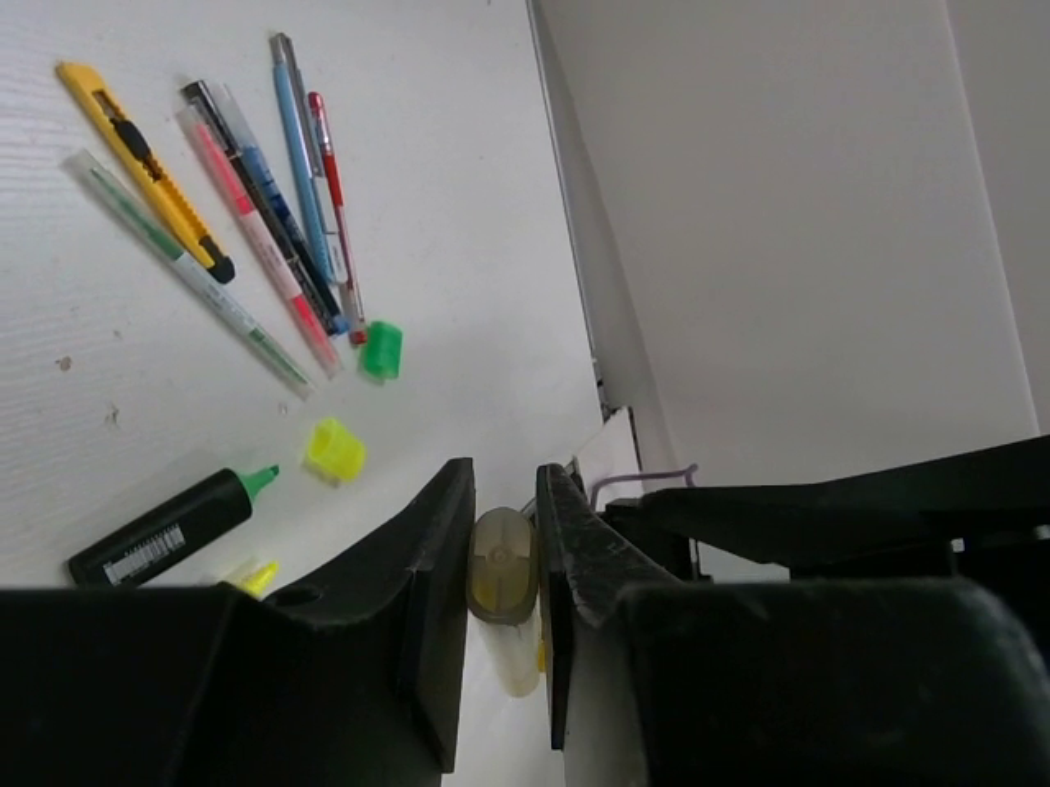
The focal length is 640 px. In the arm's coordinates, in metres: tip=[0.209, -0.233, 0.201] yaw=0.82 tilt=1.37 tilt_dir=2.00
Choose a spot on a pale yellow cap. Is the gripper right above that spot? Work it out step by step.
Pale yellow cap: pixel (337, 454)
Going straight down, the gripper lands at: (49, 507)
Offset right in the picture ≈ 0.138 m
Offset up in the picture ≈ 0.040 m
Picture right, in the arm's axes = (cos(yaw), sin(yaw)) = (cos(0.82), sin(0.82)) = (0.682, 0.731)
Picture up, in the arm's axes = (-sin(yaw), cos(yaw)) = (-0.731, 0.682)
Move = offset right · picture right + offset up · picture up = 0.138 · (0.682, 0.731) + 0.040 · (-0.731, 0.682) = (0.065, 0.128) m
Target = tip + move = (0.209, -0.233) + (0.065, 0.128) = (0.274, -0.105) m
Distance to move = √(0.065² + 0.128²) = 0.144 m
Lined up (within 0.02 m)? 0.144 ≥ 0.02, so no
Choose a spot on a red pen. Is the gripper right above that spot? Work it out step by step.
Red pen: pixel (358, 327)
Going straight down, the gripper lands at: (49, 507)
Offset right in the picture ≈ 0.150 m
Offset up in the picture ≈ 0.121 m
Picture right, in the arm's axes = (cos(yaw), sin(yaw)) = (cos(0.82), sin(0.82)) = (0.682, 0.731)
Picture up, in the arm's axes = (-sin(yaw), cos(yaw)) = (-0.731, 0.682)
Move = offset right · picture right + offset up · picture up = 0.150 · (0.682, 0.731) + 0.121 · (-0.731, 0.682) = (0.014, 0.192) m
Target = tip + move = (0.209, -0.233) + (0.014, 0.192) = (0.223, -0.041) m
Distance to move = √(0.014² + 0.192²) = 0.193 m
Lined up (within 0.02 m)? 0.193 ≥ 0.02, so no
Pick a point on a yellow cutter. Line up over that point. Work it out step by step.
Yellow cutter: pixel (82, 77)
Going straight down, the gripper lands at: (49, 507)
Offset right in the picture ≈ -0.020 m (measured parallel to the ground, though from here the point appears right of the landing spot)
Offset up in the picture ≈ 0.171 m
Picture right, in the arm's axes = (cos(yaw), sin(yaw)) = (cos(0.82), sin(0.82)) = (0.682, 0.731)
Picture up, in the arm's axes = (-sin(yaw), cos(yaw)) = (-0.731, 0.682)
Move = offset right · picture right + offset up · picture up = -0.020 · (0.682, 0.731) + 0.171 · (-0.731, 0.682) = (-0.139, 0.102) m
Target = tip + move = (0.209, -0.233) + (-0.139, 0.102) = (0.070, -0.131) m
Distance to move = √((-0.139)² + 0.102²) = 0.172 m
Lined up before the move (within 0.02 m)? 0.172 ≥ 0.02, so no
